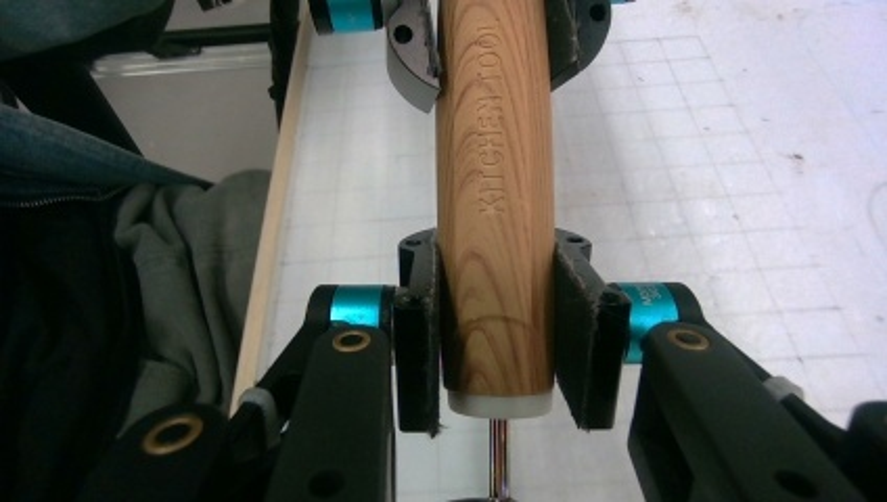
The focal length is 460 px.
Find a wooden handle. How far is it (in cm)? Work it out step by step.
Location: (494, 103)
Edges: (440, 209), (551, 209)
Size in the image = 551 − 440 = 111 px
Real size ≈ 2.2 cm
Distance = focal length × real size ÷ size in the image = 460 × 2.2 ÷ 111 = 9.1 cm
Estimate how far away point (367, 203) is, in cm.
22.9
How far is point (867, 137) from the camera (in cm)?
22.7
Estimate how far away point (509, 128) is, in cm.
8.8
